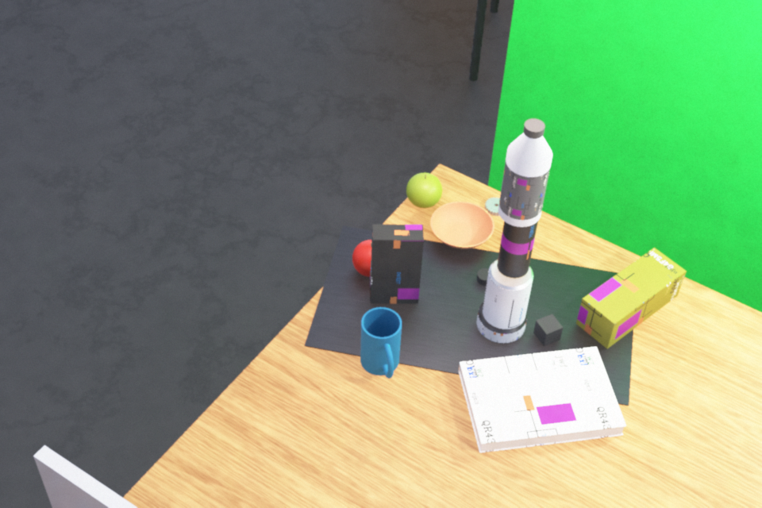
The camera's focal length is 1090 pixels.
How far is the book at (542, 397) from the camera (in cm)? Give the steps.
Physical size ~ 24.2 cm
Endpoints: (468, 407), (612, 389)
Size in the image = sqrt((612 - 468)**2 + (407 - 389)**2) = 145 px
Depth = focal length * physical size / size in the image = 1090 * 24.2 / 145 = 181.9 cm
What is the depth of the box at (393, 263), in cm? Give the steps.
Physical size ~ 8.6 cm
Endpoints: (371, 263), (421, 264)
Size in the image = sqrt((421 - 371)**2 + (264 - 263)**2) = 50 px
Depth = focal length * physical size / size in the image = 1090 * 8.6 / 50 = 187.5 cm
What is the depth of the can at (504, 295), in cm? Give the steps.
Physical size ~ 7.1 cm
Endpoints: (486, 291), (528, 300)
Size in the image = sqrt((528 - 486)**2 + (300 - 291)**2) = 43 px
Depth = focal length * physical size / size in the image = 1090 * 7.1 / 43 = 180.0 cm
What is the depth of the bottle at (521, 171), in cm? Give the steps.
Physical size ~ 6.6 cm
Endpoints: (504, 168), (547, 176)
Size in the image = sqrt((547 - 504)**2 + (176 - 168)**2) = 44 px
Depth = focal length * physical size / size in the image = 1090 * 6.6 / 44 = 163.5 cm
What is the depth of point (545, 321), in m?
1.887
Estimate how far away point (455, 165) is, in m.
3.138
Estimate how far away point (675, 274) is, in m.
1.925
